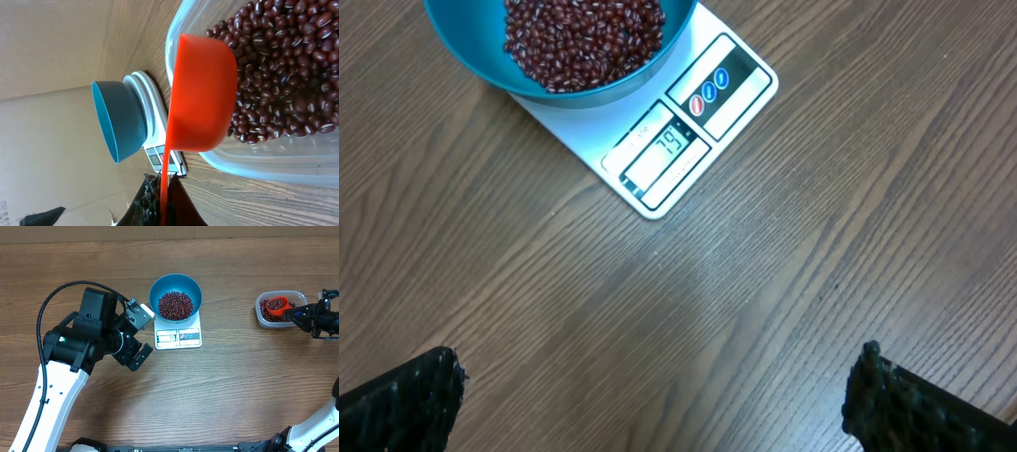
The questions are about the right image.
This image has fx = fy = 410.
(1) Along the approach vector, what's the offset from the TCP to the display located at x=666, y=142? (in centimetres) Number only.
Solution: 23.8
